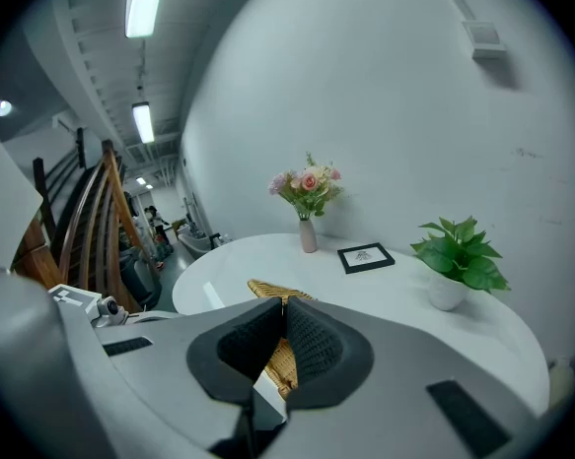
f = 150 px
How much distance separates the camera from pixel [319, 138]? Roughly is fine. 50 cm
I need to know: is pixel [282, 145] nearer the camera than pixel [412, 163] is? nope
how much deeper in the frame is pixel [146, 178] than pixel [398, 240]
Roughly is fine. 305 cm
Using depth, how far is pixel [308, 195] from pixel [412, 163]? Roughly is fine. 32 cm
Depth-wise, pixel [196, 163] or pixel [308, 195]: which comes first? pixel [308, 195]
